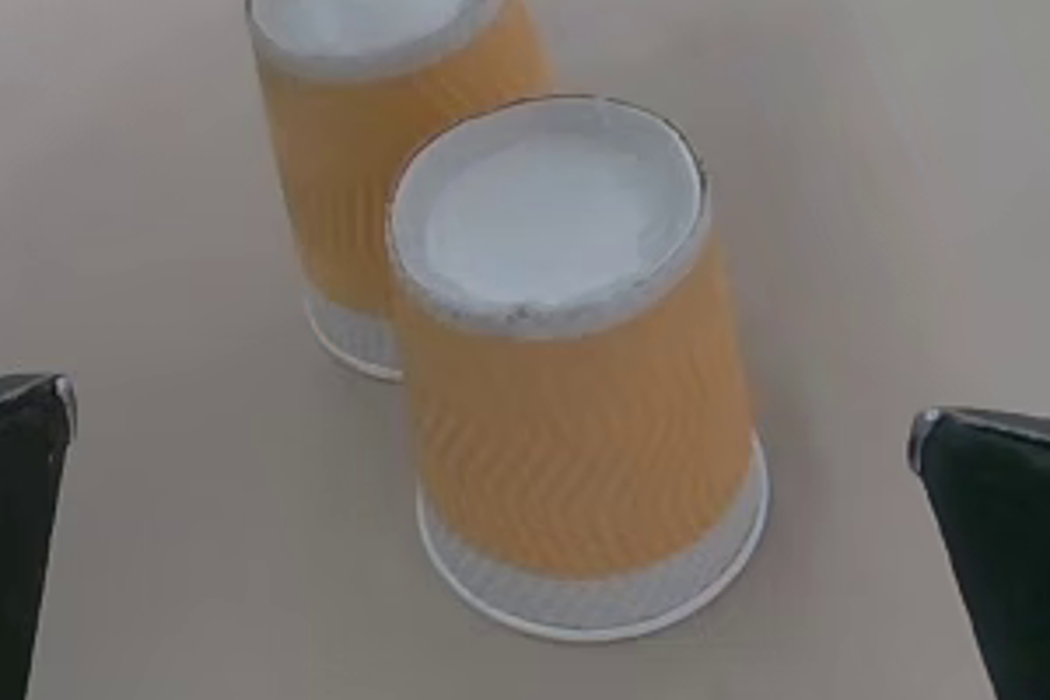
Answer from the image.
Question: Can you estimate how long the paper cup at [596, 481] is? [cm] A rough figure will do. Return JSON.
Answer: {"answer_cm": 10}

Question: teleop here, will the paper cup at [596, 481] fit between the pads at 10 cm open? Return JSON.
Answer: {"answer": true}

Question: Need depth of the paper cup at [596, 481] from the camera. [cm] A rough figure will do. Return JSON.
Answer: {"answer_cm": 23}

